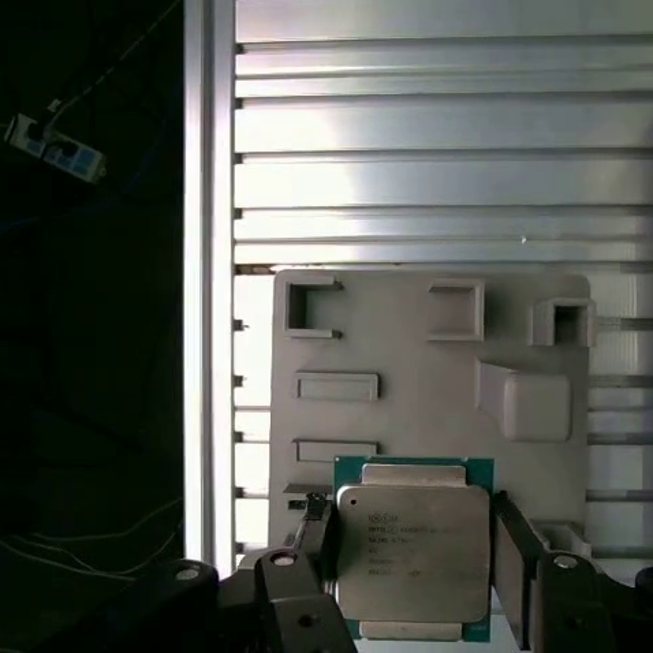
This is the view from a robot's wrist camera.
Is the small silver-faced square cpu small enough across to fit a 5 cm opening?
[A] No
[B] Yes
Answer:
B
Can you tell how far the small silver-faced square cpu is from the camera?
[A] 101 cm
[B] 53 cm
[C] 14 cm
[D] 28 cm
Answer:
C
